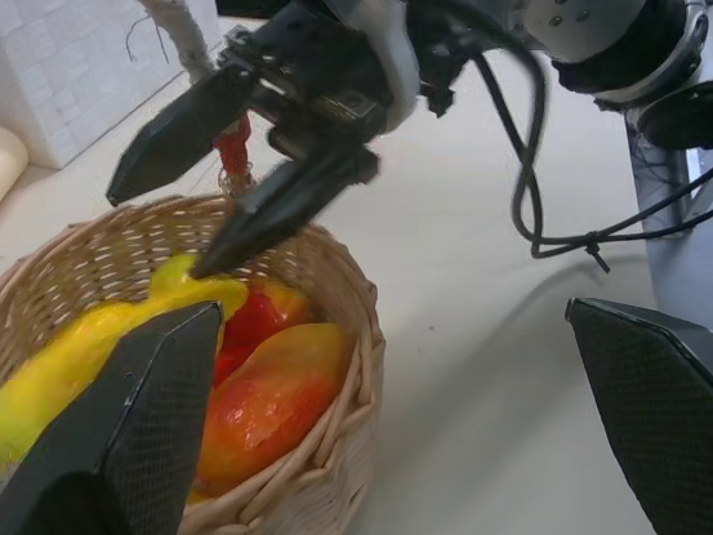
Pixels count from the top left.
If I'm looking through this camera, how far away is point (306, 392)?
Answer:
0.22 metres
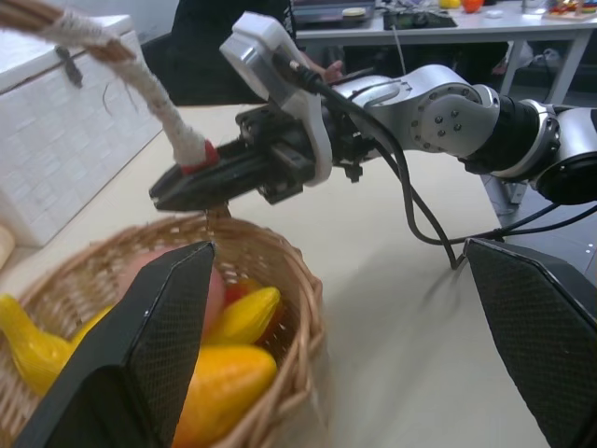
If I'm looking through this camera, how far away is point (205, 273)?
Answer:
0.09 metres
